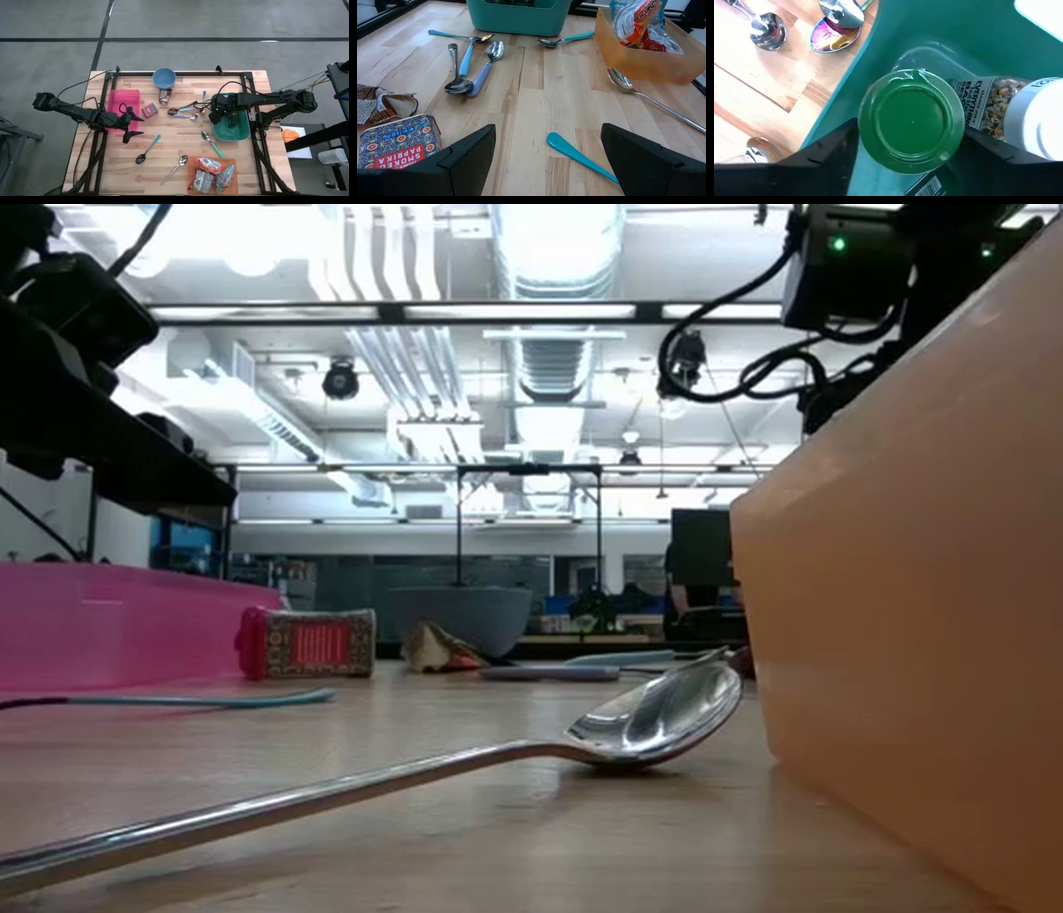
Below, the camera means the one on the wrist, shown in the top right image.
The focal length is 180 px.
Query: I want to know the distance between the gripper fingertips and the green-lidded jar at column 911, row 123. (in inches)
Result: ~1.1 inches
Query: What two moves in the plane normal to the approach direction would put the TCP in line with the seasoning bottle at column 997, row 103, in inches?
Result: 2.1 inches to the right / 0.7 inches up
